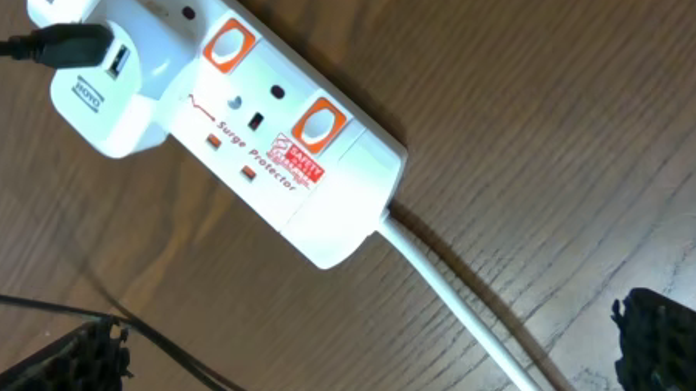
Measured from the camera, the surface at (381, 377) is 0.272 m away.
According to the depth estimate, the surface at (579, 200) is 0.214 m from the camera.
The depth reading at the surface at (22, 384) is 0.073 m.
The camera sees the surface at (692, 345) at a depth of 0.073 m.
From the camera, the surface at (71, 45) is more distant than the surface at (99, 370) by 0.086 m.
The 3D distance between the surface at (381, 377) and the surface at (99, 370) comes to 0.201 m.
